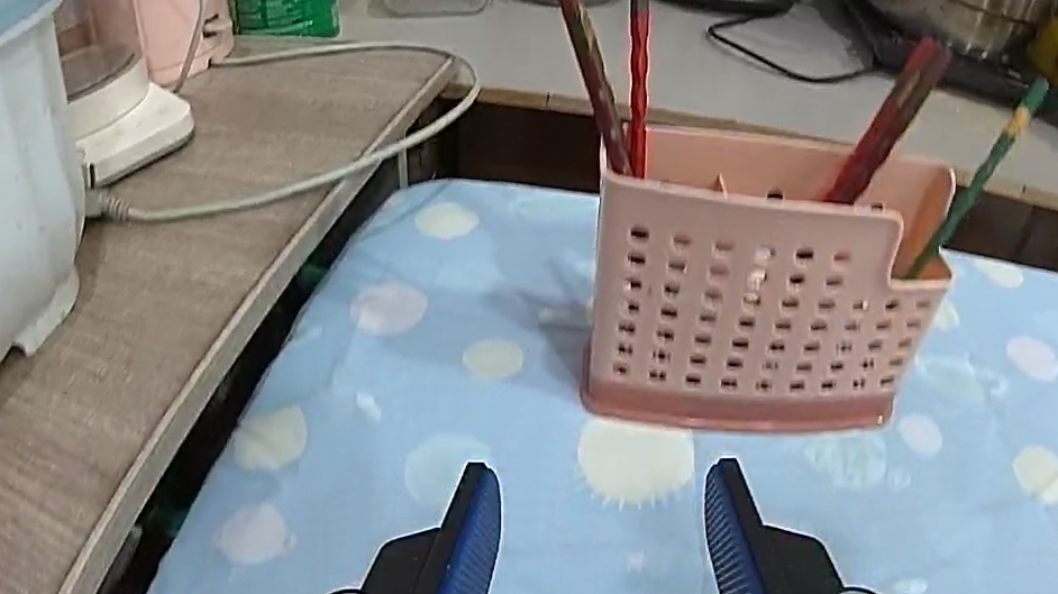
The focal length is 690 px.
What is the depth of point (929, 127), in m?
0.663
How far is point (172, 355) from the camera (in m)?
0.295
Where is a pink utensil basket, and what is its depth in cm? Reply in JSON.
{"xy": [744, 301], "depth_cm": 32.6}
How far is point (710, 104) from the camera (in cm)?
62.2
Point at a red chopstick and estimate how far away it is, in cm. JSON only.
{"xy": [924, 67], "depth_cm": 30.5}
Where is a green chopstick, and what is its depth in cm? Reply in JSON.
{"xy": [968, 194], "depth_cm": 33.3}
